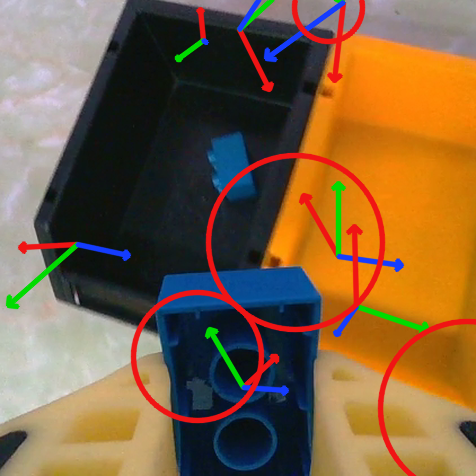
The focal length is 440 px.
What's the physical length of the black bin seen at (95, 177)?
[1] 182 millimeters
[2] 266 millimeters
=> 1
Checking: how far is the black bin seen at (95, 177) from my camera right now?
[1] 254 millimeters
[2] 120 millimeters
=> 1
